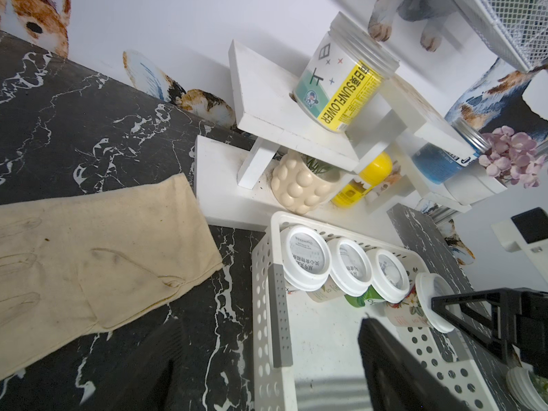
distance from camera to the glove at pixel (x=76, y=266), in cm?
19.9 cm
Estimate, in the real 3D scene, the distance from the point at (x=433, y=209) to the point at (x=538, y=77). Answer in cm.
41.4 cm
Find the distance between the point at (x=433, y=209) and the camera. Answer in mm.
794 mm
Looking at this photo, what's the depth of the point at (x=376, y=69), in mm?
226 mm
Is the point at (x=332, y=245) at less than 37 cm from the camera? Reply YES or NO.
YES
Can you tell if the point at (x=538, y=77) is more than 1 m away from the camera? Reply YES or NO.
NO
